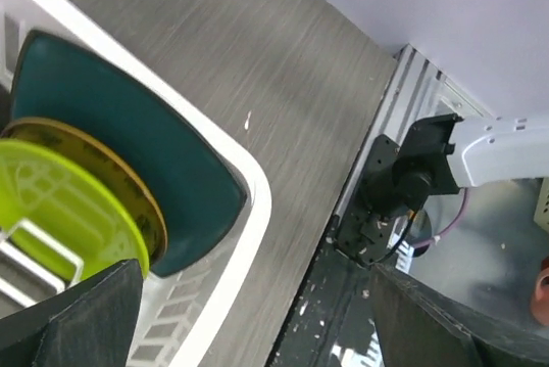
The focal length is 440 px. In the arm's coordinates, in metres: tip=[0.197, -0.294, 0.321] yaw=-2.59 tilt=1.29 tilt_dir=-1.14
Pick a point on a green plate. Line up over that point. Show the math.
Green plate: pixel (34, 187)
Spot straight below the gripper: (127, 349)
Gap right in the picture ≈ -0.093 m
Gap up in the picture ≈ 0.102 m
Picture right, in the arm's axes = (cos(yaw), sin(yaw)) = (cos(-2.59), sin(-2.59)) = (-0.852, -0.524)
Picture up, in the arm's axes = (-sin(yaw), cos(yaw)) = (0.524, -0.852)
Move = gap right · picture right + gap up · picture up = -0.093 · (-0.852, -0.524) + 0.102 · (0.524, -0.852) = (0.133, -0.038) m
Target = tip + move = (0.197, -0.294) + (0.133, -0.038) = (0.330, -0.332) m
Length of the move = √(0.133² + (-0.038)²) = 0.138 m
Lined up to begin with (within 0.02 m)? 0.138 ≥ 0.02, so no
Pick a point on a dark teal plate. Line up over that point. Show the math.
Dark teal plate: pixel (72, 90)
Spot straight below the gripper: (127, 349)
Gap right in the picture ≈ -0.076 m
Gap up in the picture ≈ 0.148 m
Picture right, in the arm's axes = (cos(yaw), sin(yaw)) = (cos(-2.59), sin(-2.59)) = (-0.852, -0.524)
Picture up, in the arm's axes = (-sin(yaw), cos(yaw)) = (0.524, -0.852)
Move = gap right · picture right + gap up · picture up = -0.076 · (-0.852, -0.524) + 0.148 · (0.524, -0.852) = (0.142, -0.086) m
Target = tip + move = (0.197, -0.294) + (0.142, -0.086) = (0.339, -0.380) m
Length of the move = √(0.142² + (-0.086)²) = 0.166 m
Lined up to begin with (within 0.02 m)? 0.166 ≥ 0.02, so no
